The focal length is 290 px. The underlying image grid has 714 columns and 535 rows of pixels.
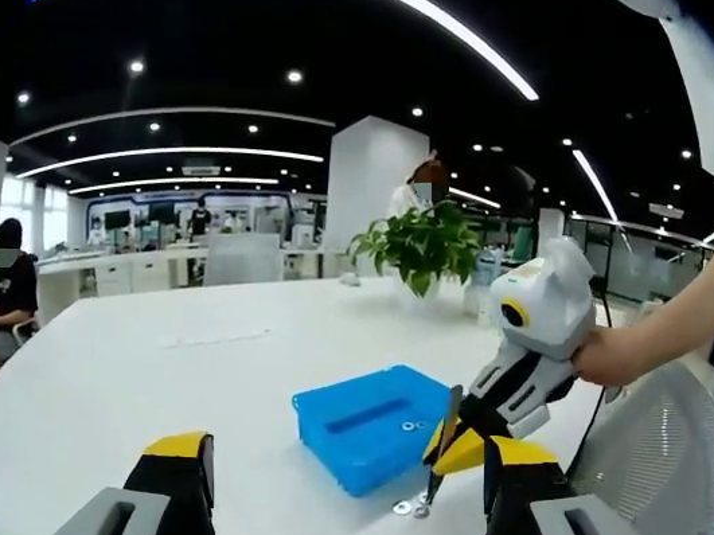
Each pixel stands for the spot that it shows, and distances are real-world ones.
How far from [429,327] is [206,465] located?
0.66m

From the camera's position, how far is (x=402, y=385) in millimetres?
348

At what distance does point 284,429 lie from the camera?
0.919 ft

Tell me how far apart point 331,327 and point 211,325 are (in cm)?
28.7

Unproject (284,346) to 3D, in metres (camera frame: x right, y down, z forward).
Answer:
(-0.140, 0.150, 0.521)

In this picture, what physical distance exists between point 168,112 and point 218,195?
79.09 inches

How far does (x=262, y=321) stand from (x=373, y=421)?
1.401 ft

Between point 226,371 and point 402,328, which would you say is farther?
point 402,328

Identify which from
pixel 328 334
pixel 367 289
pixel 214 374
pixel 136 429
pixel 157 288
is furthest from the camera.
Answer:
pixel 157 288

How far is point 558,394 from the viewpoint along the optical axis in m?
0.16

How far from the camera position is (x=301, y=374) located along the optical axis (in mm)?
418

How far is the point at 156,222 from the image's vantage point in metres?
4.03

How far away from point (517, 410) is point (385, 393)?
206 mm

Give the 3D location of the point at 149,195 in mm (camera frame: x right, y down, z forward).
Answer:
(-3743, -1444, 4085)

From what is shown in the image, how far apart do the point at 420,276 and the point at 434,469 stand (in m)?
0.61

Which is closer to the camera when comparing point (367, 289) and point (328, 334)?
point (328, 334)

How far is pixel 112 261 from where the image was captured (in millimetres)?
1782

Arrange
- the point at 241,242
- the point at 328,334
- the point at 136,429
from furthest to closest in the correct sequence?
the point at 241,242 > the point at 328,334 > the point at 136,429

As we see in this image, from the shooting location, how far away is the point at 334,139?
3.66m

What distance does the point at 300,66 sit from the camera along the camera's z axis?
230.9cm

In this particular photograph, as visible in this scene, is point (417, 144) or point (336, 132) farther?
point (336, 132)

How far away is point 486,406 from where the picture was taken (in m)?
0.19

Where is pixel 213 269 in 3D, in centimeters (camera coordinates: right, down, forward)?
(-81.2, -0.5, 146.8)
